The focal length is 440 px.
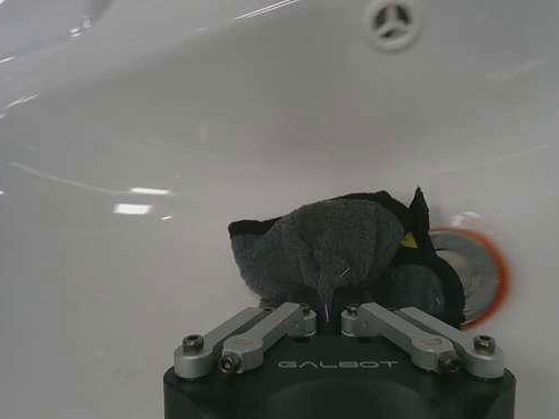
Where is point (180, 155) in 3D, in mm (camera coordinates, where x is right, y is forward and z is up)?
(-61, 271, 34)

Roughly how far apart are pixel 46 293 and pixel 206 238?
0.105 meters

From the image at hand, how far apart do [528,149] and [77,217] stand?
0.905ft

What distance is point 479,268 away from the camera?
0.759ft

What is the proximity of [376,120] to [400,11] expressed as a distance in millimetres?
61

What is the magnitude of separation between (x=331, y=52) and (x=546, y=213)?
145 mm

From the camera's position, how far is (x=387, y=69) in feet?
0.753

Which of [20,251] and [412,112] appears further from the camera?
[20,251]

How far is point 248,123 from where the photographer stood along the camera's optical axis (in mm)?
262

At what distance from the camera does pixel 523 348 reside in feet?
0.704

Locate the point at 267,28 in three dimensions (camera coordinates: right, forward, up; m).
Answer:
(-0.006, 0.230, 0.097)

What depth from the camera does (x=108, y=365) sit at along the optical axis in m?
0.275

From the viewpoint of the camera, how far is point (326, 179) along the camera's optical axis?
269 mm

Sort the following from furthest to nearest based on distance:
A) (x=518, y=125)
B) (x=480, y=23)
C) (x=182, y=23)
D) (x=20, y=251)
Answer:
(x=20, y=251), (x=182, y=23), (x=518, y=125), (x=480, y=23)

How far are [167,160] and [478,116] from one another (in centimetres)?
18.5

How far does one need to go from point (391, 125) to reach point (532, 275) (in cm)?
11.1

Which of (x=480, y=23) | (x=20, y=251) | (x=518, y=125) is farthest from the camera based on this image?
(x=20, y=251)

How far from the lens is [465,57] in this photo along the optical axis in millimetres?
217

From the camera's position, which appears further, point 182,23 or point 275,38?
point 182,23

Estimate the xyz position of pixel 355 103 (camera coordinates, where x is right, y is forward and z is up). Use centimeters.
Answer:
(4.3, 24.5, 6.1)

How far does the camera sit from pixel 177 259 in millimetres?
285

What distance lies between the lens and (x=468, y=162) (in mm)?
246
